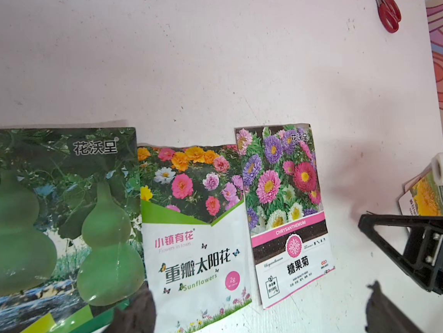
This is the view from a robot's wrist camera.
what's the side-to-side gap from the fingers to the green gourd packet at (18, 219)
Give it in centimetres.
Roughly 15.1 centimetres to the left for the green gourd packet at (18, 219).
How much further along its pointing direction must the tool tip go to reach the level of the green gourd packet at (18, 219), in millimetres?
That'd be 67 millimetres.
